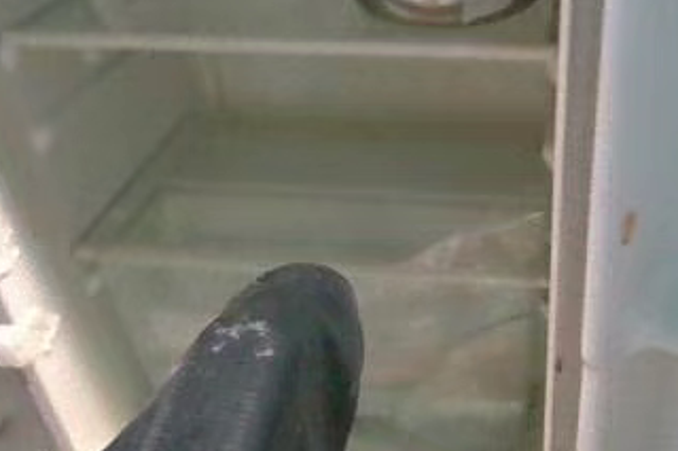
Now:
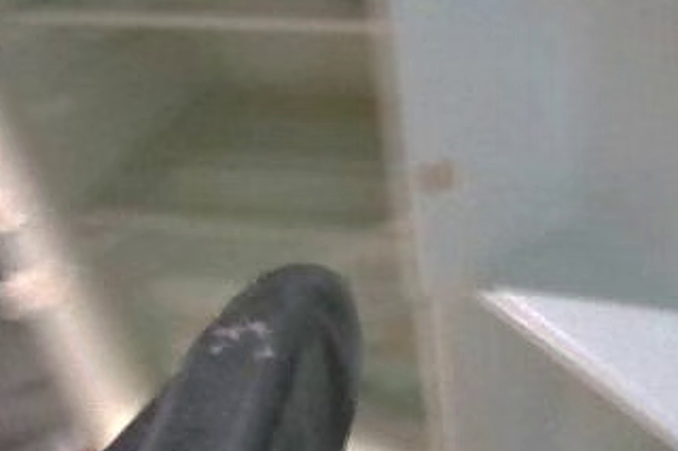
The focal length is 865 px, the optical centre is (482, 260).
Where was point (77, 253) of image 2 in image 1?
[65, 295]
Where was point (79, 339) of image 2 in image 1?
[67, 389]
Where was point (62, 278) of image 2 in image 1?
[49, 324]
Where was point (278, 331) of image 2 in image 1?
on the gripper
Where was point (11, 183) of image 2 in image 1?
out of view
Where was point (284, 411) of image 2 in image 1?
on the gripper
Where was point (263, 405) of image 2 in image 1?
on the gripper
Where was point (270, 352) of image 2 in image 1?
on the gripper
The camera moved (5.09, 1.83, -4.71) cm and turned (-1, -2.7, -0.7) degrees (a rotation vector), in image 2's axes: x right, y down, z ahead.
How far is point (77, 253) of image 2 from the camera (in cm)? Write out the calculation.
Same point in image 1: (65, 295)
Lens distortion: small
Without the rotation = (65, 295) rotated by (1, 2.7, 0.7) degrees = (114, 275)
Shift in x = 114 - 77 = 37 px
Pixels from centre = 114 - 482 = -368 px
Depth = (focal length * move right - pixels from centre * move ahead) / shift = (865 * 5.09 - (-368) * (-4.71)) / 37 = (4402.85 - 1733.28) / 37 = 2669.57 / 37 = 72.2 cm
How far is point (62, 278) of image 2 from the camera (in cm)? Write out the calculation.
Same point in image 1: (49, 324)
Lens distortion: small
Without the rotation = (49, 324) rotated by (1, 2.7, 0.7) degrees = (99, 303)
Shift in x = 99 - 62 = 37 px
Pixels from centre = 99 - 482 = -383 px
Depth = (focal length * move right - pixels from centre * move ahead) / shift = (865 * 5.09 - (-383) * (-4.71)) / 37 = (4402.85 - 1803.93) / 37 = 2598.92 / 37 = 70.2 cm
